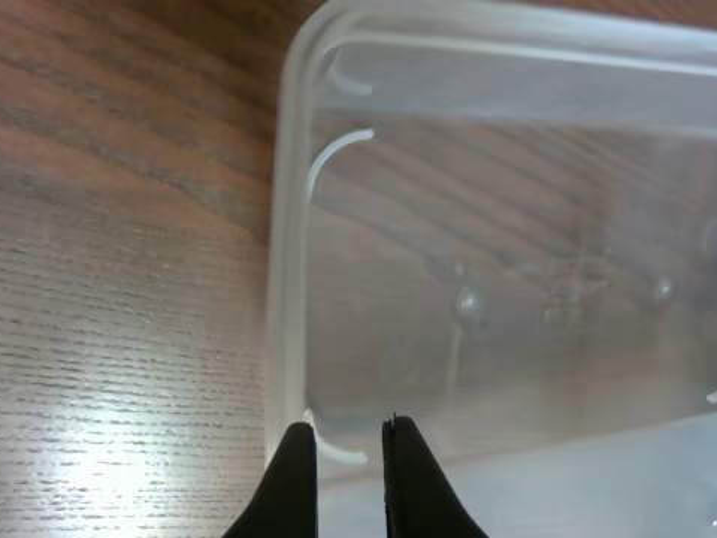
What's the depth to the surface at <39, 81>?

Maybe 6.0 inches.

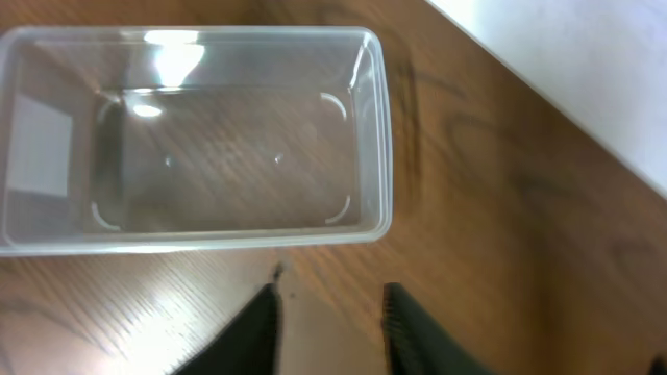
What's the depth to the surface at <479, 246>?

Maybe 14.7 inches.

